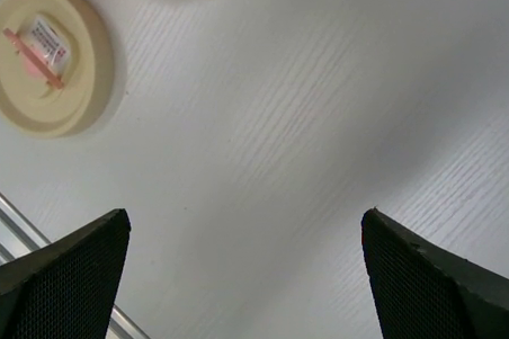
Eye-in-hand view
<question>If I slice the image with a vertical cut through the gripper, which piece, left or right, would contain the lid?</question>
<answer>Left.</answer>
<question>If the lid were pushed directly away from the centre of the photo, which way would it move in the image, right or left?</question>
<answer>Left.</answer>
